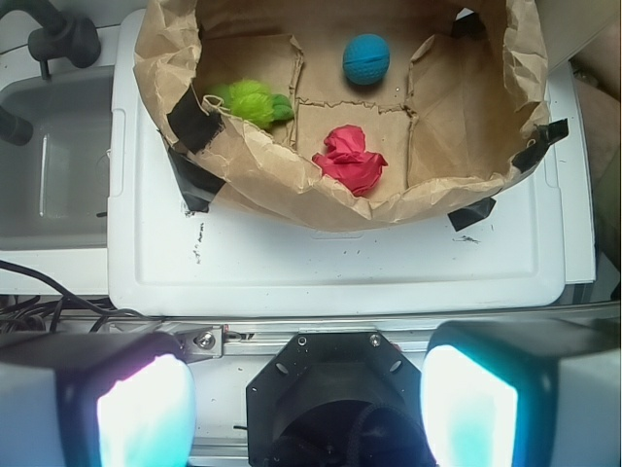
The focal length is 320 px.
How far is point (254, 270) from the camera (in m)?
0.29
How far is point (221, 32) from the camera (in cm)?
28.6
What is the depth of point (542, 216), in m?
0.28
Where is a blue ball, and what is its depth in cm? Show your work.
Position in the image: (366, 59)
Opposite edges: (365, 34), (365, 85)
Apparent span = 85 − 34 = 51 px
Physical span ≈ 4.0 cm
Distance = focal length × physical span / apparent span = 320 × 4.0 / 51 = 25.1 cm
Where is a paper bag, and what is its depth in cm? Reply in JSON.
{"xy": [293, 199], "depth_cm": 17.5}
